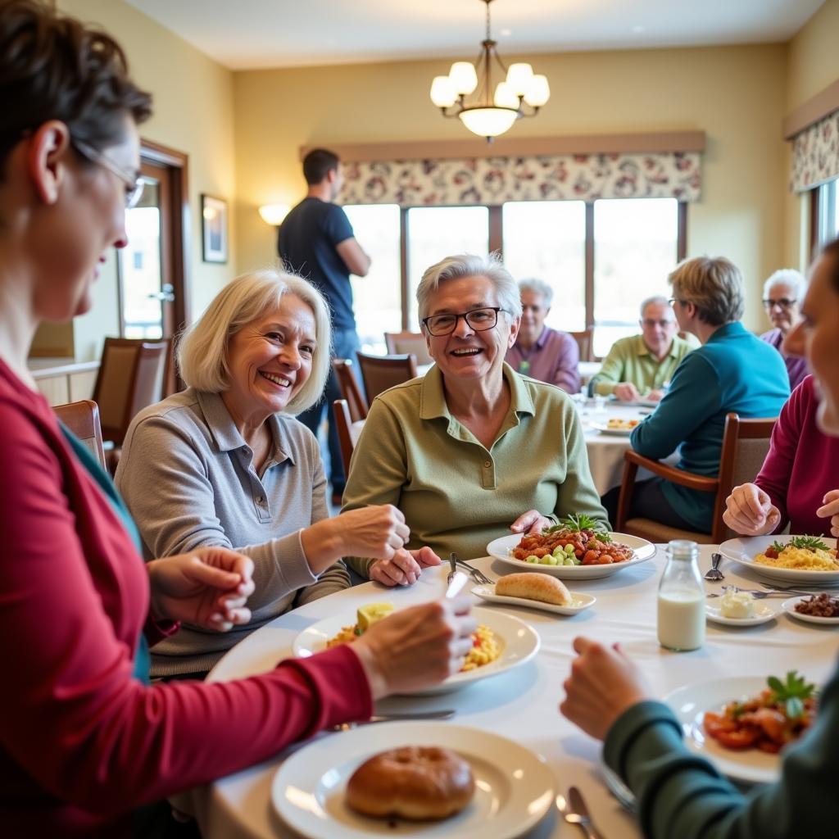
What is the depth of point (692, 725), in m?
0.926
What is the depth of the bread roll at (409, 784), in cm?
79.5
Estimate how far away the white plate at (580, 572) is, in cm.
153.9
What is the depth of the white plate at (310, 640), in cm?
118.8
